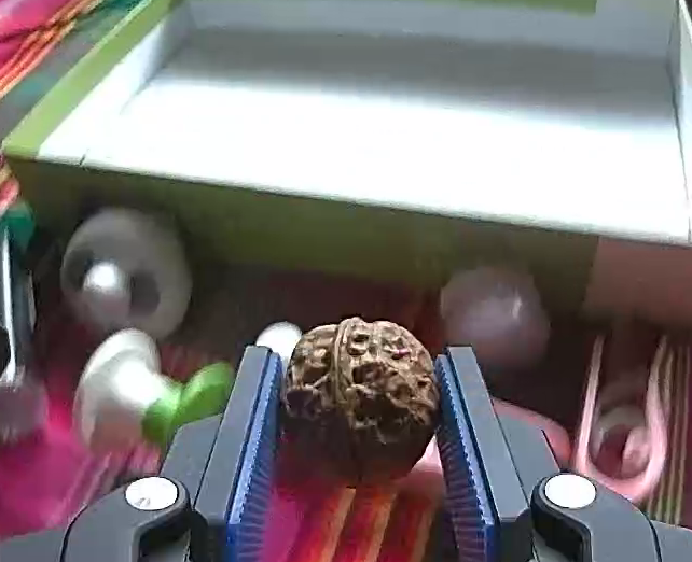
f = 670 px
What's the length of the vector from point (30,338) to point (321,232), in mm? ~93 mm
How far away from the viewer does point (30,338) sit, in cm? ~18.1 cm
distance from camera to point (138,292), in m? ~0.190 m
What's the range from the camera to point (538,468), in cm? ~8.8 cm
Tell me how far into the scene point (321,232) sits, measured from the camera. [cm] ~19.2 cm
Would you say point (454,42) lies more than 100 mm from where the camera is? yep
